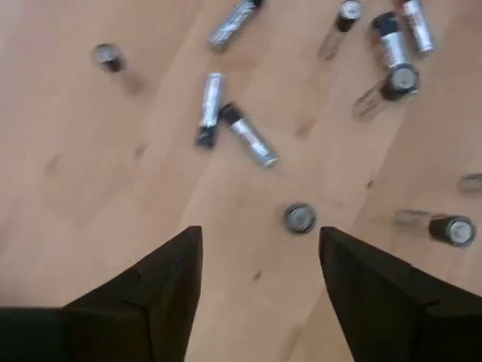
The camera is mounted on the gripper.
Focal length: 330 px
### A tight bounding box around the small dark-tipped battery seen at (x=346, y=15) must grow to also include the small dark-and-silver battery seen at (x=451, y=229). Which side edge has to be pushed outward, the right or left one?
Right.

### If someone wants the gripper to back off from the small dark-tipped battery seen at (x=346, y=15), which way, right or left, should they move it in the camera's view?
Left.

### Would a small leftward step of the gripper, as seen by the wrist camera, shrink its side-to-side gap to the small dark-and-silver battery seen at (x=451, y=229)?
No.

